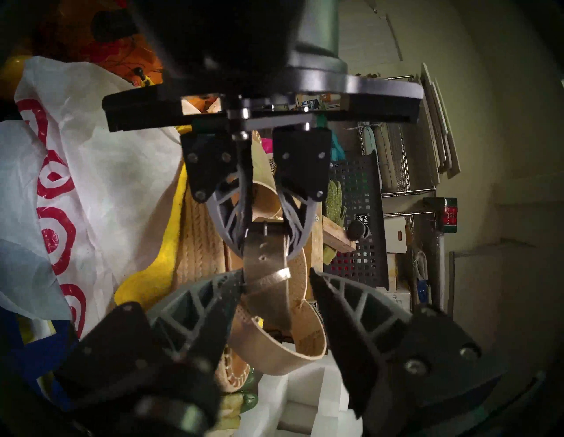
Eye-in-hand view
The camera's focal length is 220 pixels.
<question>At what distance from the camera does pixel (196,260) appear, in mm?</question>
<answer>I'd say 167 mm.</answer>
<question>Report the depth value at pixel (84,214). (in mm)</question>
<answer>It's about 122 mm away.</answer>
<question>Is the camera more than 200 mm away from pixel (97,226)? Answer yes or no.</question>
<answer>no</answer>
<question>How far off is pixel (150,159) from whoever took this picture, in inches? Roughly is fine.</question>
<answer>Pixel (150,159) sits about 7 in away.</answer>
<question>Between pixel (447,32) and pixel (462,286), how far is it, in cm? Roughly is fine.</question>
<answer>~324 cm</answer>
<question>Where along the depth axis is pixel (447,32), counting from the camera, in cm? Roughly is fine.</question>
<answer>209 cm, roughly.</answer>
